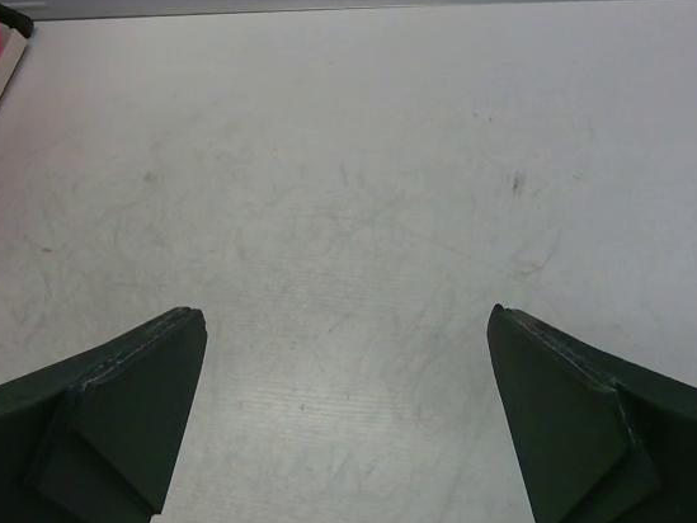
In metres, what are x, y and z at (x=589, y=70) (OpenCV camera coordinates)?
(0.251, -0.199, 0.512)

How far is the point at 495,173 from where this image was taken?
47.8 centimetres

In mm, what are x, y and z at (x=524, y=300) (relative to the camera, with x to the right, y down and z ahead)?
(148, 32, 421)

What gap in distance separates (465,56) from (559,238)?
23.9 centimetres

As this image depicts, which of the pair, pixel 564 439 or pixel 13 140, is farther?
pixel 13 140

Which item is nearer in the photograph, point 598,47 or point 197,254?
point 197,254

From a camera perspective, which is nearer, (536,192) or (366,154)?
(536,192)

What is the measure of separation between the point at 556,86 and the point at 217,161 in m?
0.365

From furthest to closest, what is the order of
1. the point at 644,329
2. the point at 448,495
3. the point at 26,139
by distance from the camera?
the point at 26,139 → the point at 644,329 → the point at 448,495

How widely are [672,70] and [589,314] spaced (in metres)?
0.284

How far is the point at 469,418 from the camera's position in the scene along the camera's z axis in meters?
0.389

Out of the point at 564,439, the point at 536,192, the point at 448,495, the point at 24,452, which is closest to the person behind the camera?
the point at 24,452

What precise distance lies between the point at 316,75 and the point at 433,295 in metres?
0.299

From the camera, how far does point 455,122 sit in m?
0.511

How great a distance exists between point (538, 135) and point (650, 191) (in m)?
0.113

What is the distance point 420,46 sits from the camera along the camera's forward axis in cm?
56.4

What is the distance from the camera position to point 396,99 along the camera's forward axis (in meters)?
0.535

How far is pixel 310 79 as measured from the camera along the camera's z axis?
56.8 centimetres

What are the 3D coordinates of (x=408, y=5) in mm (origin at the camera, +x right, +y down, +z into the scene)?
(73, -312, 598)

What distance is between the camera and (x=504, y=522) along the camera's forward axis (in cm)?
35.7

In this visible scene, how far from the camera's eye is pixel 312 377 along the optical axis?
0.422 m

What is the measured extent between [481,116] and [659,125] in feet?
0.547

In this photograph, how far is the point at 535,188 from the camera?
46.4cm
